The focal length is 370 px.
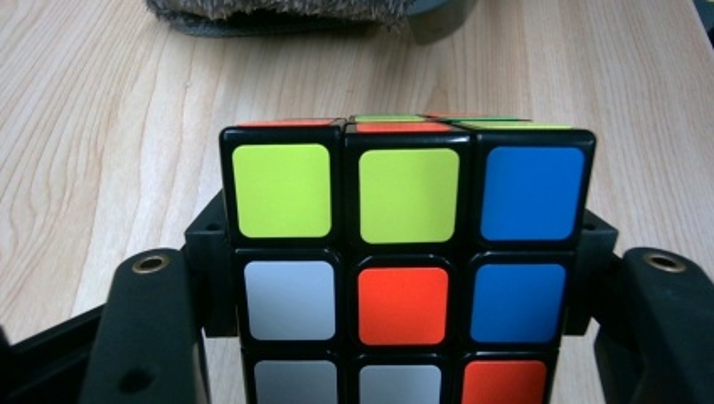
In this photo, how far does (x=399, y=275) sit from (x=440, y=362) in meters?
0.020

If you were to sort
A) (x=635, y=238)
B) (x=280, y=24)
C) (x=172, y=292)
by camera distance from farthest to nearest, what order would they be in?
(x=280, y=24)
(x=635, y=238)
(x=172, y=292)

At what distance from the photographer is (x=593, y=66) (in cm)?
16.2

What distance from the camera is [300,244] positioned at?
65 mm

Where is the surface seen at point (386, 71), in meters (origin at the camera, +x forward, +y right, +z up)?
(0.165, 0.014, 0.059)

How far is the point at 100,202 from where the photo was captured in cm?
13.9

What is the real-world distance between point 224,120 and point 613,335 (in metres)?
0.149

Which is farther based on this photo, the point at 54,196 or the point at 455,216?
the point at 54,196

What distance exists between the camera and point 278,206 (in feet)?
0.207

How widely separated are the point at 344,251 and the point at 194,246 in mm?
30

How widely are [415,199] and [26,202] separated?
0.520ft

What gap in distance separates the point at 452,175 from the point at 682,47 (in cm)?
18.3

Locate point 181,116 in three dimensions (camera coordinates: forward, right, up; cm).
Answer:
(15.7, -7.5, 3.6)

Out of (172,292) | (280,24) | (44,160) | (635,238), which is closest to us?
(172,292)

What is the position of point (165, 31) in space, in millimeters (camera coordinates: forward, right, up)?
(183, -96, 86)

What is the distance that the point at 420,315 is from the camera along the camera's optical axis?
67 mm

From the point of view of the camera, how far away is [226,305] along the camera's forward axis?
73mm

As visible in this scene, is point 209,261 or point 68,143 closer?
point 209,261

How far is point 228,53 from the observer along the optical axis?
174mm

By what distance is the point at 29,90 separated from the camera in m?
0.168

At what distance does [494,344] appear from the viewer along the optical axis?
0.067 m

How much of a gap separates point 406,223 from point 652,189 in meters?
0.123

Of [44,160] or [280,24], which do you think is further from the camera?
[280,24]
